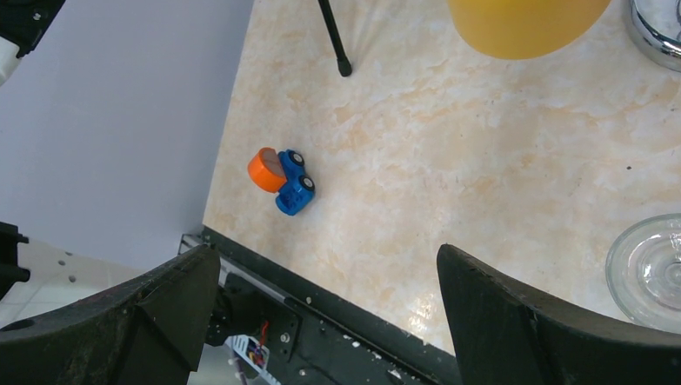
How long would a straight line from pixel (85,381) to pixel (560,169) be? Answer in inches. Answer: The distance from pixel (85,381) to pixel (560,169) is 14.8 in.
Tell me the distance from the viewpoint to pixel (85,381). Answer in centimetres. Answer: In this image, the depth of pixel (85,381) is roughly 6.7 cm.
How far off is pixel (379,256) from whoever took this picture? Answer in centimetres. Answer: Looking through the camera, pixel (379,256) is about 46.0 cm away.
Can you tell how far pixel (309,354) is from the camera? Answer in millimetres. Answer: Pixel (309,354) lies at roughly 505 mm from the camera.
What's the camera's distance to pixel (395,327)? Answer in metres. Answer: Pixel (395,327) appears at a camera distance of 0.435 m.
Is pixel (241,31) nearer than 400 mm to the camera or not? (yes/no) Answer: No.
